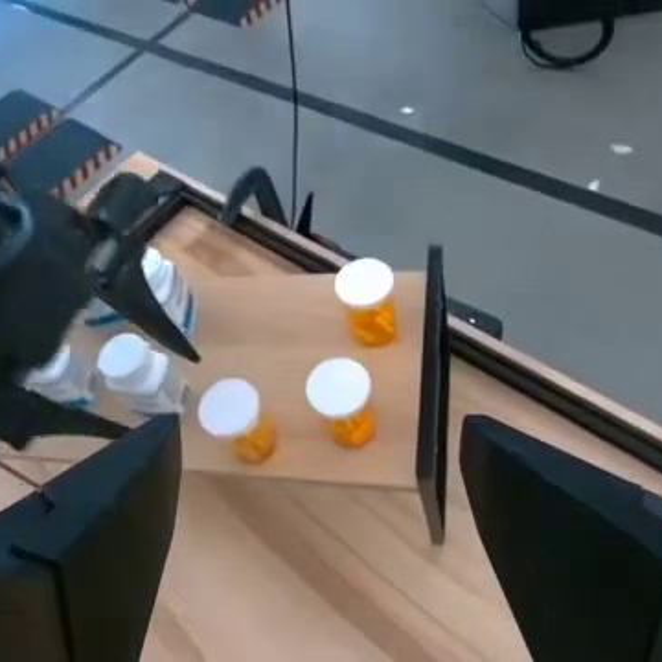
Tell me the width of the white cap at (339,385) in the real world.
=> Approximately 45 mm.
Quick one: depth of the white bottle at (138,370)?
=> That's 449 mm.
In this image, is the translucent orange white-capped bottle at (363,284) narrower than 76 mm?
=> yes
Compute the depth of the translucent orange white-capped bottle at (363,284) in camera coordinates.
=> 451 mm, roughly.
